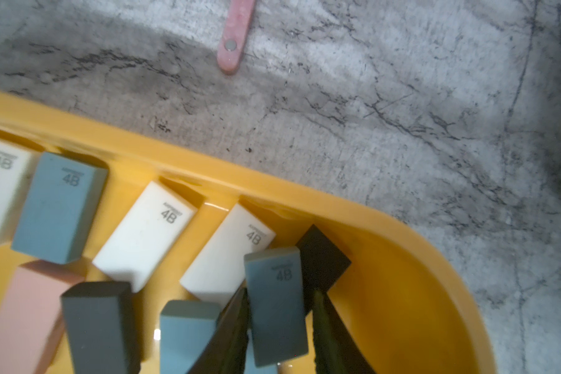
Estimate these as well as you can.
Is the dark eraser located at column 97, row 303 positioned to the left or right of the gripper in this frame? Left, I think.
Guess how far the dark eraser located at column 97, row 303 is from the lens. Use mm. The dark eraser located at column 97, row 303 sits about 89 millimeters away.
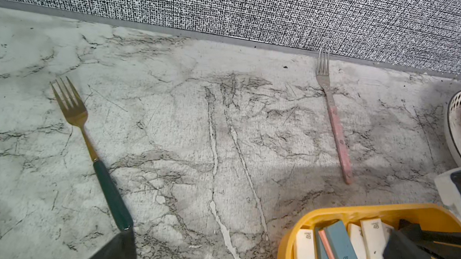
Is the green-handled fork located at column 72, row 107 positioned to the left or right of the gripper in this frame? Left, I think.
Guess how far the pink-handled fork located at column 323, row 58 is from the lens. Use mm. The pink-handled fork located at column 323, row 58 sits about 446 millimeters away.
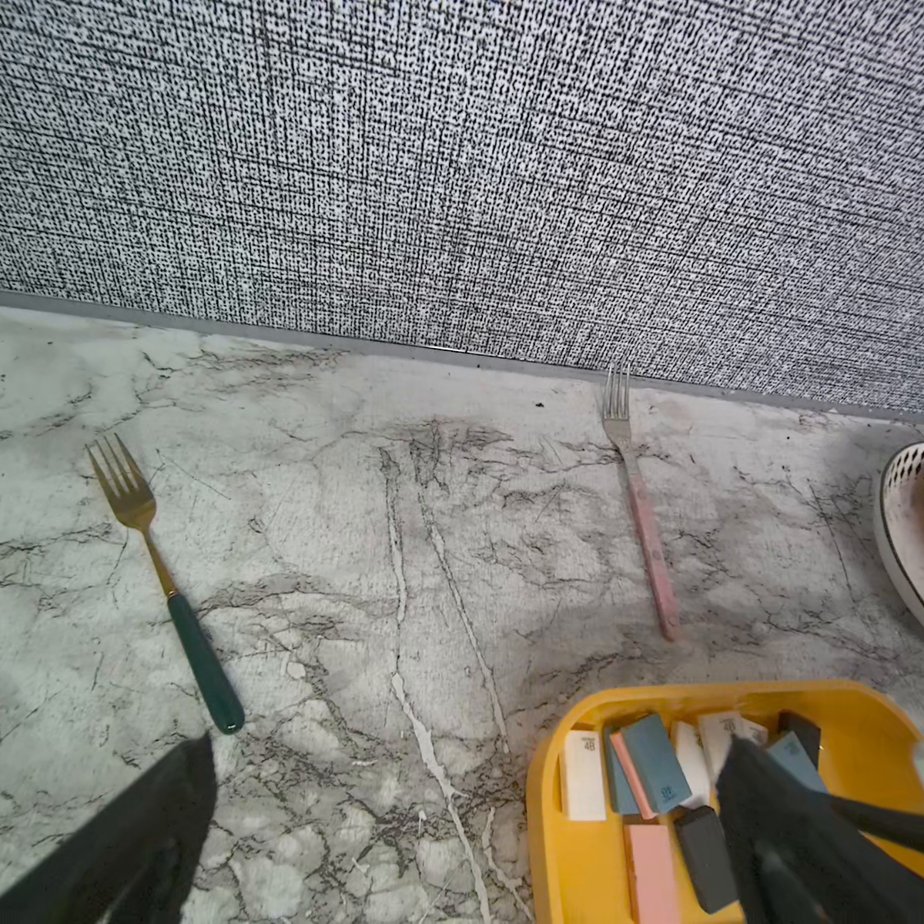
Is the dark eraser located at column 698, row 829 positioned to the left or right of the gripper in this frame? Right, I think.
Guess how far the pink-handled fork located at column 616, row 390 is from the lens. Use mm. The pink-handled fork located at column 616, row 390 sits about 449 millimeters away.
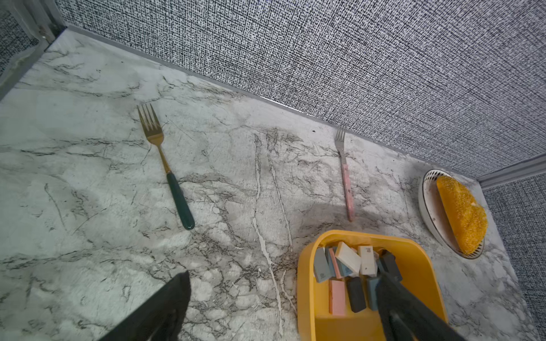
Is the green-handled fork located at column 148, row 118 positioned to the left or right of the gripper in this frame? Left, I think.
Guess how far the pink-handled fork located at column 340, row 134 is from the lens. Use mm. The pink-handled fork located at column 340, row 134 sits about 447 millimeters away.
